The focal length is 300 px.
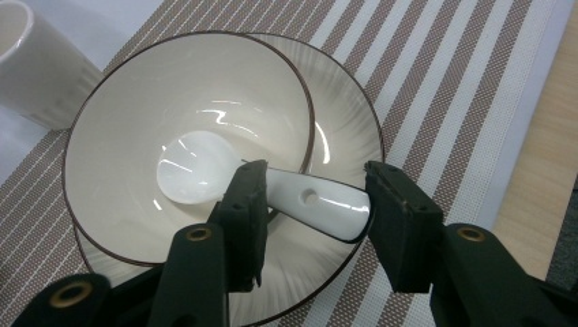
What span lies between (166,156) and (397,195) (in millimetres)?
146

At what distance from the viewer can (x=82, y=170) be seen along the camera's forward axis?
137mm

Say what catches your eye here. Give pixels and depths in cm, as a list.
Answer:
- cream bowl (137,102): 16.0 cm
- white spoon (205,170): 18.2 cm
- dark-rimmed plate (340,116): 18.7 cm

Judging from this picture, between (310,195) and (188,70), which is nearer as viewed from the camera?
(310,195)

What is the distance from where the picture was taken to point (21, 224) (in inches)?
8.21

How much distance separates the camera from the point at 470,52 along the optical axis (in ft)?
0.69

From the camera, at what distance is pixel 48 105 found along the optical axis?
203 mm

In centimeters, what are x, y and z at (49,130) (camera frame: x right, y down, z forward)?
(-19.3, -2.7, 23.7)

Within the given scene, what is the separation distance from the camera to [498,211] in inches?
6.72

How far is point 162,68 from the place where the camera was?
0.16 metres

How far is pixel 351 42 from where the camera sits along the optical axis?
0.748 feet

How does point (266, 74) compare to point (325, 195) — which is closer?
point (325, 195)

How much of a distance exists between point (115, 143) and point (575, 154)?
10.99 inches

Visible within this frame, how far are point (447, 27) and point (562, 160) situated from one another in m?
0.12

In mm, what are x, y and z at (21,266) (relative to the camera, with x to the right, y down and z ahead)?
(-179, 69, 197)

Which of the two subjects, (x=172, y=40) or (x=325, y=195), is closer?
(x=325, y=195)

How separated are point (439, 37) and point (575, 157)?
11.9 cm

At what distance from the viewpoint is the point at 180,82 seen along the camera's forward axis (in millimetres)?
165
